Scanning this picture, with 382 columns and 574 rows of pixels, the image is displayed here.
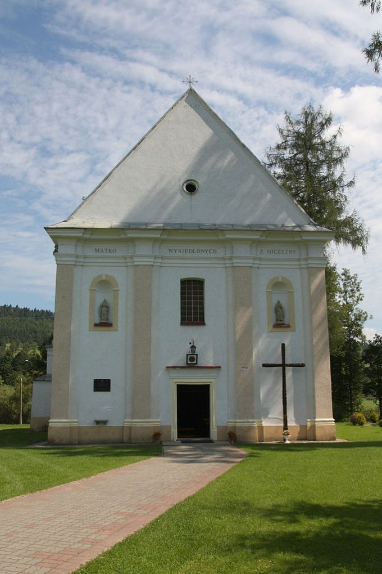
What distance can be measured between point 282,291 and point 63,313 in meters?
9.15

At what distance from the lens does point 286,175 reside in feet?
101

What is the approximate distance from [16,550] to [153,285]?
15.6 m

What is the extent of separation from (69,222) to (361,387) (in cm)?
3244

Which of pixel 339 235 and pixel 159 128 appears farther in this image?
pixel 339 235

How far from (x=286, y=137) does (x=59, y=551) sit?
94.1 ft

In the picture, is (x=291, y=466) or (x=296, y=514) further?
(x=291, y=466)

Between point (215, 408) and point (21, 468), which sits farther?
point (215, 408)

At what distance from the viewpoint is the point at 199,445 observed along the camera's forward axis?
774 inches

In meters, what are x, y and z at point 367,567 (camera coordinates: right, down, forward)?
(1.97, 3.12, 5.95)

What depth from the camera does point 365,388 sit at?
4569 cm

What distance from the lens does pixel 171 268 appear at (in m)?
22.2

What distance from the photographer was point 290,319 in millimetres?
22297

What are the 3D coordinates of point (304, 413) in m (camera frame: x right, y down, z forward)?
(4.57, 5.09, 21.44)

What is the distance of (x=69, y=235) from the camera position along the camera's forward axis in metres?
21.6

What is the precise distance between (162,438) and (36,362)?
113 feet

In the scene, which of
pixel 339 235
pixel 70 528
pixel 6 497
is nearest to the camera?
pixel 70 528

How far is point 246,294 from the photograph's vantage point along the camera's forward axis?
21.9 metres

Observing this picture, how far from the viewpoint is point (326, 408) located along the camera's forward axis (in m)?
21.3

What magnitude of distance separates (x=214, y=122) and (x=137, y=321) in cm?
945

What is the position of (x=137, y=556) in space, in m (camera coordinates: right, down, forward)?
(-0.63, 3.16, 6.27)

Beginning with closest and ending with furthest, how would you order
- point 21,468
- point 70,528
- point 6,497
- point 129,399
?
point 70,528 → point 6,497 → point 21,468 → point 129,399

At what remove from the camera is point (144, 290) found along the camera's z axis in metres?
21.5
